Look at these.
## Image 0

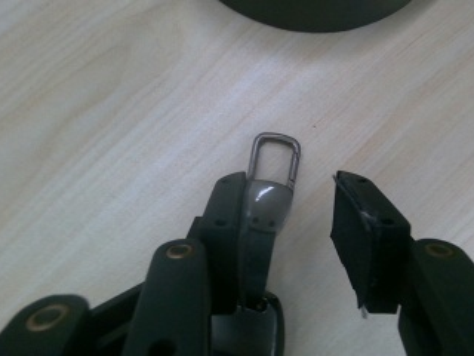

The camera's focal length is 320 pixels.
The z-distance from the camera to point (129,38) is 14.8 cm.
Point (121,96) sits 14.7 cm from the camera.
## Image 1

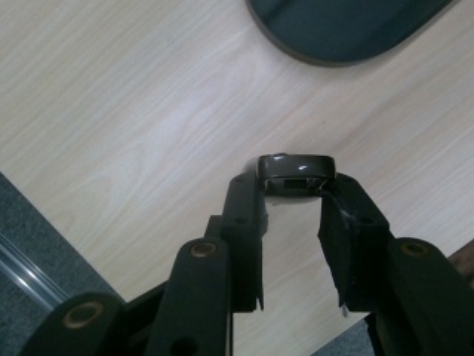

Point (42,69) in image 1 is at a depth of 28.0 cm.
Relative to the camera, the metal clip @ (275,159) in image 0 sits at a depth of 14.4 cm.
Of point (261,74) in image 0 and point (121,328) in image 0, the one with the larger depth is point (261,74) in image 0.
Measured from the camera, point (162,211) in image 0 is 14.3 cm away.
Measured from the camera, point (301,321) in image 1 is 30.0 cm away.
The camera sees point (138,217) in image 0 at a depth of 14.3 cm.
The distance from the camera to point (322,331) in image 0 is 13.8 cm.
